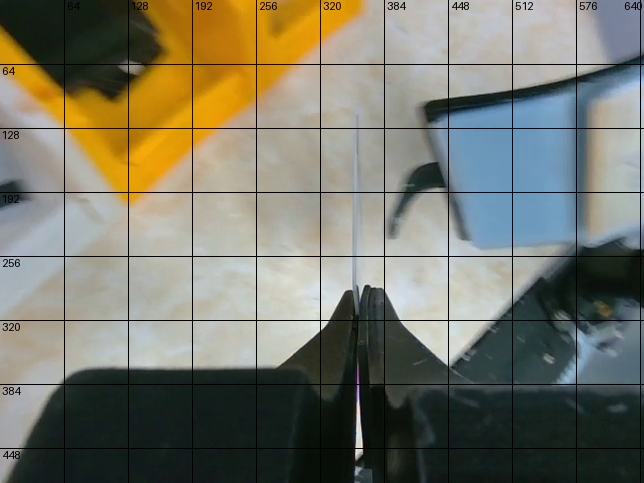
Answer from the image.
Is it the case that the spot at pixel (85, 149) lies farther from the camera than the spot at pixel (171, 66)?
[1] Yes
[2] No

2

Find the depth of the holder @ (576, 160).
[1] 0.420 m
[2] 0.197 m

2

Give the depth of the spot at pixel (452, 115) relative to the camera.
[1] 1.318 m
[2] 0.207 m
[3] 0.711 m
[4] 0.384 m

2

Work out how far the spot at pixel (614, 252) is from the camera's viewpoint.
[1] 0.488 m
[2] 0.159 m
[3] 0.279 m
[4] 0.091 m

1

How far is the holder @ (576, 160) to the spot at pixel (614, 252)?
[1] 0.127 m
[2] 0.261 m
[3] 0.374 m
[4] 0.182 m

3

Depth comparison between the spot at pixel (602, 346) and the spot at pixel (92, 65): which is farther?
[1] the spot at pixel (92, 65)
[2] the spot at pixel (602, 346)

2

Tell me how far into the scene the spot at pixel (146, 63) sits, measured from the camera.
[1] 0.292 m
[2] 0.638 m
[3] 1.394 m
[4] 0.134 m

1

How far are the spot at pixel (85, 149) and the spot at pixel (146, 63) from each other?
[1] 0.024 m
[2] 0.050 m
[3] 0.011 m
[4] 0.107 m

4

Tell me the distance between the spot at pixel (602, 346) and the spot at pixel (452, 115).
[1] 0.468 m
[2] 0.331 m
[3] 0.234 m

1

